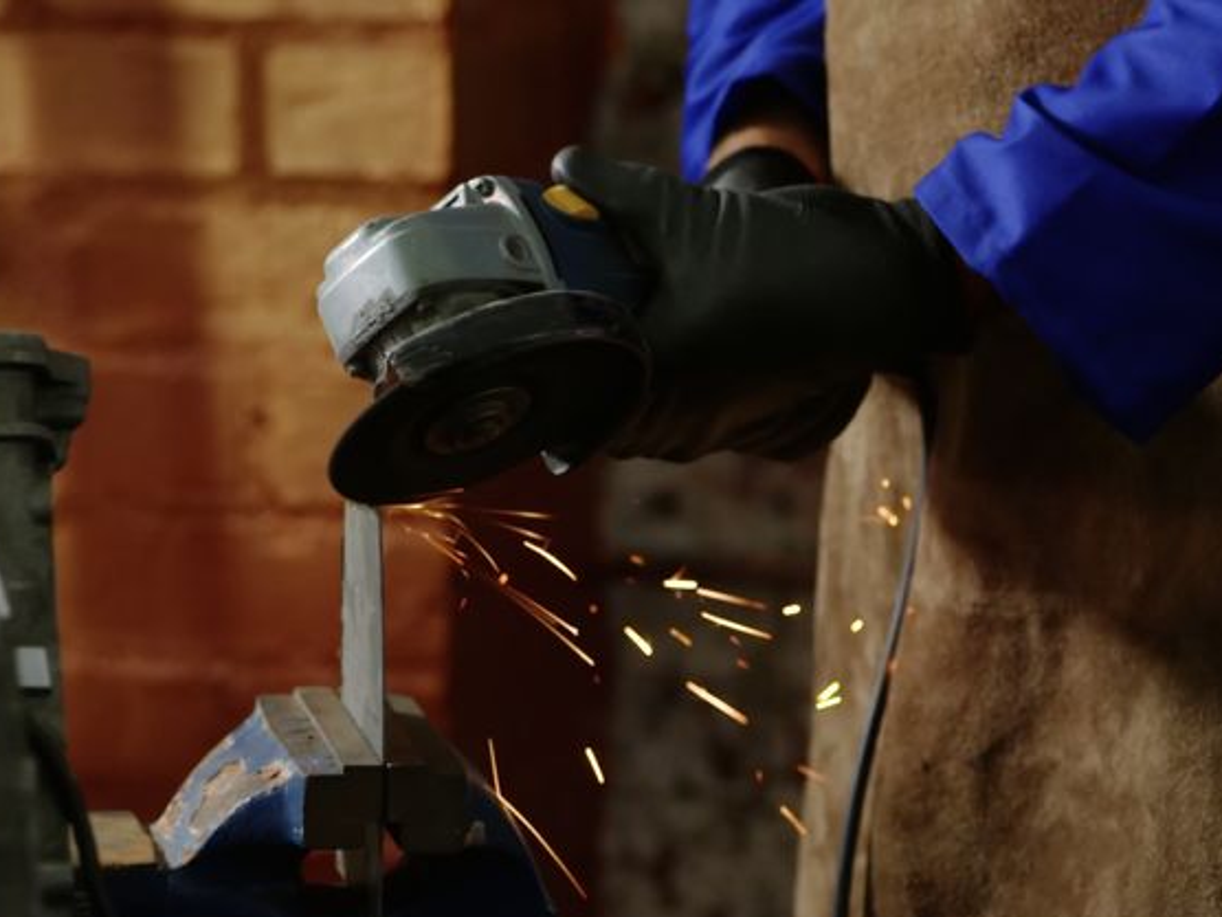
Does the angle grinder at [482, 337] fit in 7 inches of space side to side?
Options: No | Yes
Yes
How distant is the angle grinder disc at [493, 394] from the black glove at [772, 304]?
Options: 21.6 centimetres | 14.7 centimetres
14.7 centimetres
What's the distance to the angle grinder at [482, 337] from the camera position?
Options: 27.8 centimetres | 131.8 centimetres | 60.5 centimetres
131.8 centimetres
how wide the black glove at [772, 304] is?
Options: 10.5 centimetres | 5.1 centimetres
10.5 centimetres
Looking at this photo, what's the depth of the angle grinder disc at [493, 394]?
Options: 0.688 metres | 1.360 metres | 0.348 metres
1.360 metres
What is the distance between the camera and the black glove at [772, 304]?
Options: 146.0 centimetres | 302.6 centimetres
146.0 centimetres
